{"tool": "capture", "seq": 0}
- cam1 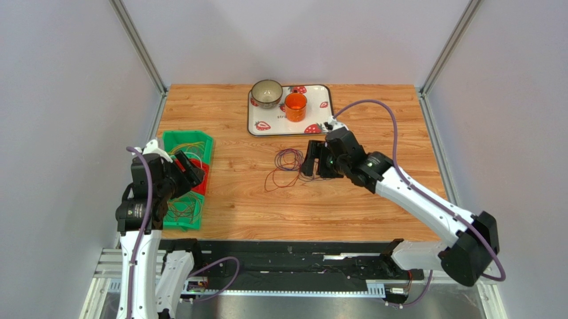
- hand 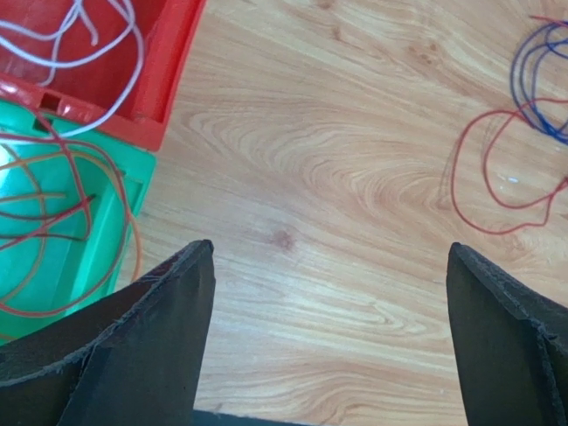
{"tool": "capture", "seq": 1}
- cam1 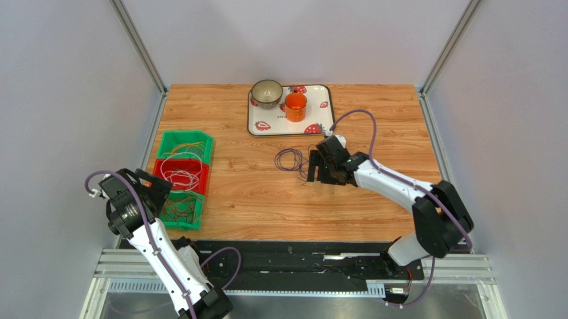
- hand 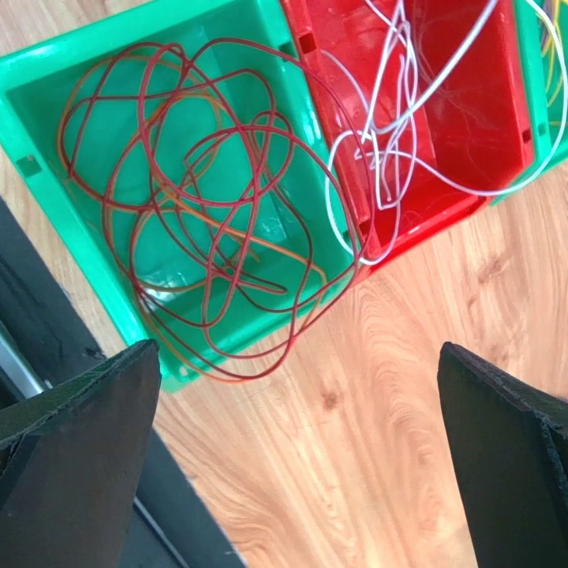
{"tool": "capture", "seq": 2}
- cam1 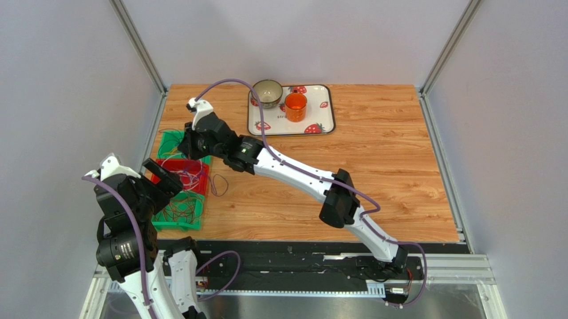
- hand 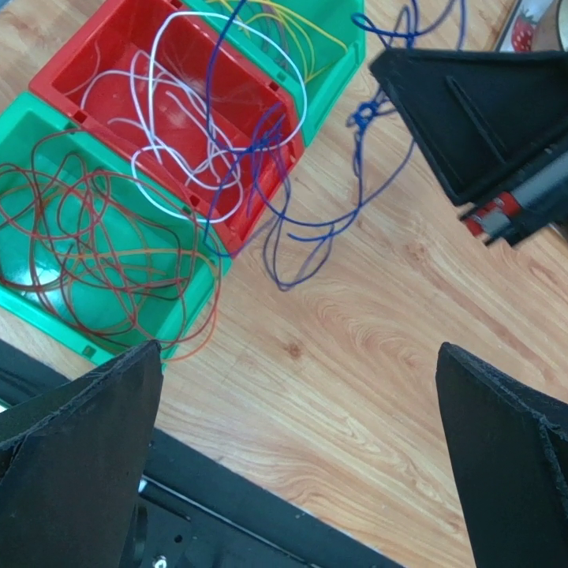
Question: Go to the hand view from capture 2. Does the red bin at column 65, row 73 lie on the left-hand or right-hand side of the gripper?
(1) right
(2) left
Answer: 2

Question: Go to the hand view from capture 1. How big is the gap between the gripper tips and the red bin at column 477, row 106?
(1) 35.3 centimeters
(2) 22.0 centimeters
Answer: 2

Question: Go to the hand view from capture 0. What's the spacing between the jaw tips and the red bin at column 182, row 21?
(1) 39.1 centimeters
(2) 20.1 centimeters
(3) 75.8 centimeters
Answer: 2

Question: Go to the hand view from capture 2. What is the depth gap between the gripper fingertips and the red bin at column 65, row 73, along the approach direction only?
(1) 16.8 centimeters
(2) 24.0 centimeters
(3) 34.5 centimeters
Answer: 2

